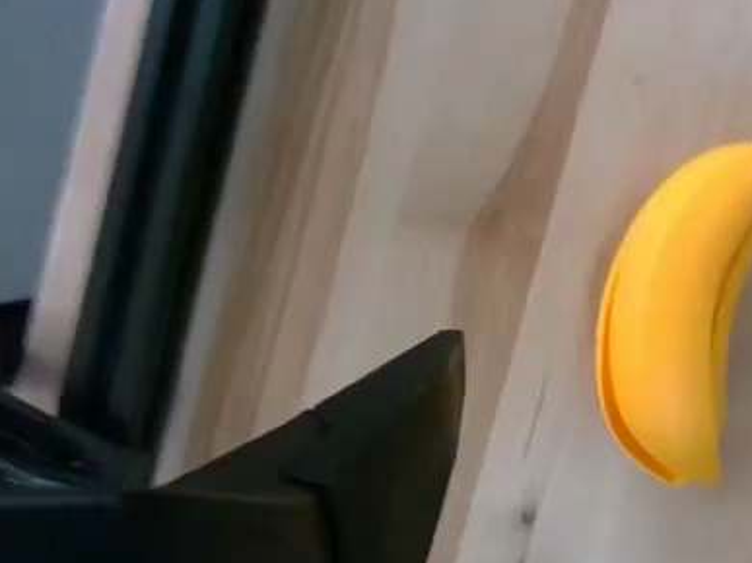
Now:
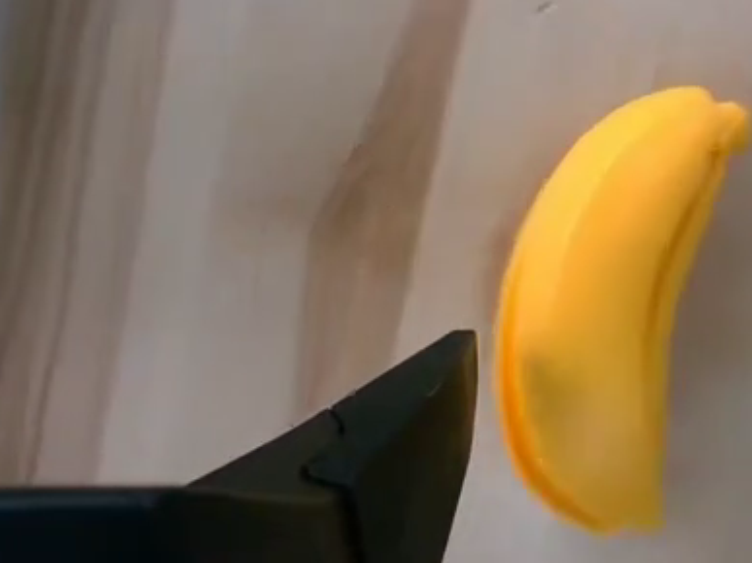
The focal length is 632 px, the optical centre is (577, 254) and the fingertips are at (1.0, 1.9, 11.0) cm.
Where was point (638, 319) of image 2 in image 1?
[705, 317]
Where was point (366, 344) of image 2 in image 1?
[500, 319]
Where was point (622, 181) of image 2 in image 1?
[696, 212]
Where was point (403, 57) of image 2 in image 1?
[538, 114]
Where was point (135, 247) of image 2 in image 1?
[343, 234]
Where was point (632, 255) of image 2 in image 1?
[702, 267]
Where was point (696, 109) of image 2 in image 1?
out of view
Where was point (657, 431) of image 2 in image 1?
[719, 406]
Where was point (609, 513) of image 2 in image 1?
[679, 470]
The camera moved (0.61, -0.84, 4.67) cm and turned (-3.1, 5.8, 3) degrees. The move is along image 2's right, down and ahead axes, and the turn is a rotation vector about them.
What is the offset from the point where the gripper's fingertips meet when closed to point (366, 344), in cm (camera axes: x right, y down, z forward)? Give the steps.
In image 1: (500, 319)
Lens distortion: small
With the camera's turn undone = (500, 319) rotated by (3.1, -5.8, -3) degrees = (437, 291)
Parallax in x = 437 - 366 = 71 px
Pixels from centre = 437 - 577 = -140 px
Depth = (focal length * move right - pixels from centre * move ahead) / parallax = (632 * 0.61 - (-140) * 4.67) / 71 = (385.52 - (-653.8)) / 71 = 1039.32 / 71 = 14.6 cm
Right of the camera = (x - centre x) * depth / focal length = (366 - 577) * 14.6 / 632 = -4.9 cm
Down from the camera = (y - centre y) * depth / focal length = (344 - 254) * 14.6 / 632 = 2.1 cm
Offset = (right, down, depth) - fingertips = (-4.9, 2.1, 14.6) - (1.0, 1.9, 11.0) = (-5.9, 0.2, 3.6) cm
Between the fingers? no
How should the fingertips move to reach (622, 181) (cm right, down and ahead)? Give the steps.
In image 1: (696, 212)
Lens distortion: small
With the camera's turn undone = (696, 212) rotated by (3.1, -5.8, -3) degrees = (628, 174)
Parallax in y = 174 - 181 = -7 px, too small to triangulate
Depth ≈ 11.8 cm
Right of the camera = (x - centre x) * depth / focal length = (622 - 577) * 11.8 / 632 = 0.8 cm
Down from the camera = (y - centre y) * depth / focal length = (181 - 254) * 11.8 / 632 = -1.4 cm
Offset = (right, down, depth) - fingertips = (0.8, -1.4, 11.8) - (1.0, 1.9, 11.0) = (-0.2, -3.3, 0.8) cm
Between the fingers? no
